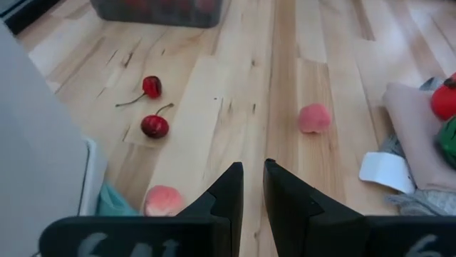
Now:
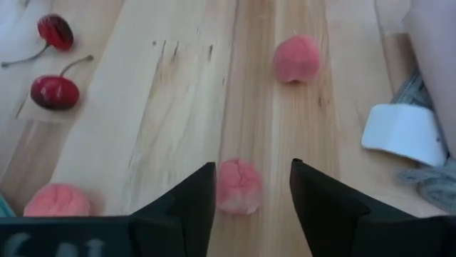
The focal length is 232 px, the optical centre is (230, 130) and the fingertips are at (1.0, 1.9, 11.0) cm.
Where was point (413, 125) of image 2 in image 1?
[392, 166]
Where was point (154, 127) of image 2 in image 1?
[219, 156]
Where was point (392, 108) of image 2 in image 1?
[378, 154]
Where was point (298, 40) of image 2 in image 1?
[317, 106]
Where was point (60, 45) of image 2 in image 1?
[154, 95]
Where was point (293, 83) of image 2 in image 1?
[311, 133]
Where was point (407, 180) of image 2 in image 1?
[391, 202]
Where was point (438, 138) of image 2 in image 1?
[409, 176]
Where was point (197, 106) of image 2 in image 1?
[246, 143]
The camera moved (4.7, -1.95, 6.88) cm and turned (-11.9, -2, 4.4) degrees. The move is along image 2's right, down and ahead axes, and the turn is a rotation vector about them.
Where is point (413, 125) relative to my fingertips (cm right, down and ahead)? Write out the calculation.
Match in image 1: (392, 166)
Lens distortion: small
Without the rotation = (392, 166) rotated by (11.9, 2, -4.4) degrees = (404, 105)
Shift in y = 105 - 125 = -20 px
Pixels from centre = 105 - 130 = -25 px
Depth = (focal length * move down - pixels from centre * move ahead) / shift = (232 * (-1.95) - (-25) * 6.88) / (-20) = (-452.4 - (-172)) / (-20) = -280.4 / (-20) = 14.0 cm
Right of the camera ≈ 11.2 cm
Down from the camera ≈ -0.3 cm
From the fingertips = (right, down, depth) - fingertips = (11.2, -0.3, 14.0) - (1.0, 1.9, 11.0) = (10.2, -2.2, 3.0) cm
If I closed now, would that point be between the fingertips? no
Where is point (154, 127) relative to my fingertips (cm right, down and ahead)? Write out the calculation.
Match in image 1: (219, 156)
Lens distortion: small
Without the rotation = (219, 156) rotated by (11.9, 2, -4.4) degrees = (227, 108)
Shift in x = 227 - 154 = 73 px
Pixels from centre = 227 - 230 = -3 px
Depth = (focal length * move right - pixels from centre * move ahead) / shift = (232 * 4.7 - (-3) * 6.88) / 73 = (1090.4 - (-20.64)) / 73 = 1111.04 / 73 = 15.2 cm
Right of the camera = (x - centre x) * depth / focal length = (154 - 230) * 15.2 / 232 = -5.0 cm
Down from the camera = (y - centre y) * depth / focal length = (127 - 130) * 15.2 / 232 = -0.2 cm
From the fingertips = (right, down, depth) - fingertips = (-5.0, -0.2, 15.2) - (1.0, 1.9, 11.0) = (-6.0, -2.1, 4.2) cm
If I closed now, would that point be between the fingertips? no
